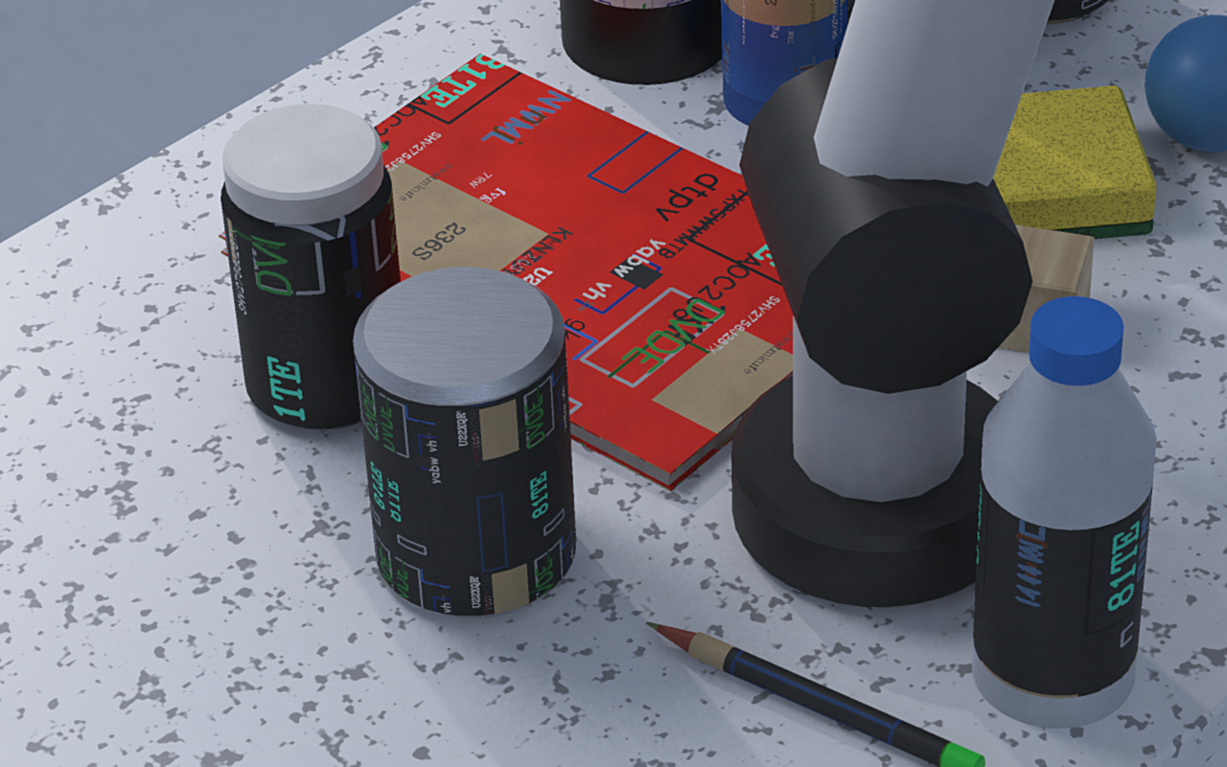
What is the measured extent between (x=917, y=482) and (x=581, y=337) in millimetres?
178

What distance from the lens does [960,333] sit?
119.4 centimetres

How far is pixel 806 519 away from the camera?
4.102ft

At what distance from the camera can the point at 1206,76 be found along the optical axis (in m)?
1.43

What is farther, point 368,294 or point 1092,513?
point 368,294

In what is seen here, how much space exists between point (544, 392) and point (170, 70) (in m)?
2.03

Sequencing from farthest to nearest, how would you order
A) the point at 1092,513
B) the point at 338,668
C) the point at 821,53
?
the point at 821,53, the point at 338,668, the point at 1092,513

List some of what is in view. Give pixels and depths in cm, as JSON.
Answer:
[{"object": "bottle", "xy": [1063, 525], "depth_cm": 115.5}, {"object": "can", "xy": [467, 440], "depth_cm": 120.7}]

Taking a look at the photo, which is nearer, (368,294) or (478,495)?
(478,495)

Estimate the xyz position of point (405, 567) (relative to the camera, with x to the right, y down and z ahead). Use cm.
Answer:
(-7.5, 6.6, 125.7)

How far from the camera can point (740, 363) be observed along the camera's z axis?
4.451 feet

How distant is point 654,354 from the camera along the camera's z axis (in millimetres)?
1363

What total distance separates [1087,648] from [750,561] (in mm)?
147

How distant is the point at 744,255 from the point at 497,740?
27.3 centimetres

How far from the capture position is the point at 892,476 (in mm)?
1249

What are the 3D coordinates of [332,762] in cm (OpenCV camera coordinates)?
(-9.8, 13.1, 121.5)

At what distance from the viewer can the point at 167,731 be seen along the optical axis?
1229 millimetres

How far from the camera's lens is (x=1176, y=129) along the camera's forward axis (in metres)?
1.44
